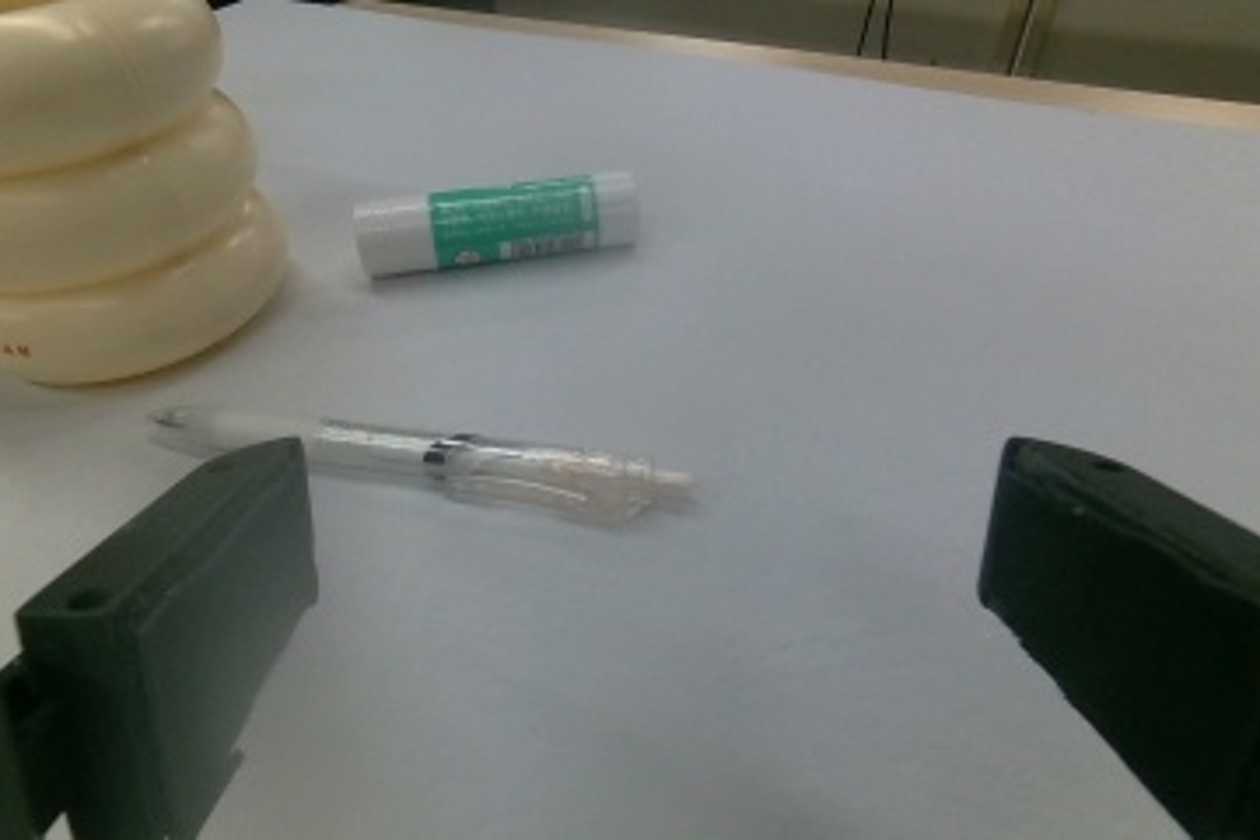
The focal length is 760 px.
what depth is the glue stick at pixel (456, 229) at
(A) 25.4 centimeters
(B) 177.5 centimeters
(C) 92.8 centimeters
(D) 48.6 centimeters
A
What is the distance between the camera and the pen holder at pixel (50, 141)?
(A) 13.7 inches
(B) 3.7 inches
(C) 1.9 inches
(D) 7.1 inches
D
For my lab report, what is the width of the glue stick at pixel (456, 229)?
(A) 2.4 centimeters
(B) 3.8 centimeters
A
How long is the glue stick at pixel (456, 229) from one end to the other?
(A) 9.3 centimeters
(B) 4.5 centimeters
A
